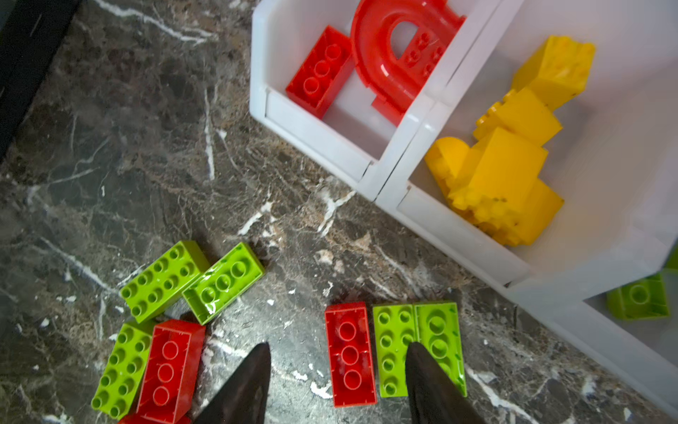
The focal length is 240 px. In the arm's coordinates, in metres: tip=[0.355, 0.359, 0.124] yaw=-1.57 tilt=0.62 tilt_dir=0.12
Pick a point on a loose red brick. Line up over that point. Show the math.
Loose red brick: at (350, 354)
Where the gripper would land: (343, 308)
Offset right in the image: about 0.006 m
Offset up in the image: about -0.032 m
Image right, in the arm's axes = (cos(yaw), sin(yaw)) = (cos(-1.57), sin(-1.57)) = (0.001, -1.000)
Image up, in the arm's axes = (-sin(yaw), cos(yaw)) = (1.000, 0.001)
Move = offset right * image right + offset up * image up = 0.006 * (0.001, -1.000) + (-0.032) * (1.000, 0.001) = (-0.032, -0.006) m
Target = tip + move = (0.355, 0.359) + (-0.032, -0.006) = (0.323, 0.353) m
Distance to move = sqrt((-0.032)^2 + (-0.006)^2) = 0.033 m
Lined up before moving (within 0.02 m)? 0.033 >= 0.02, so no
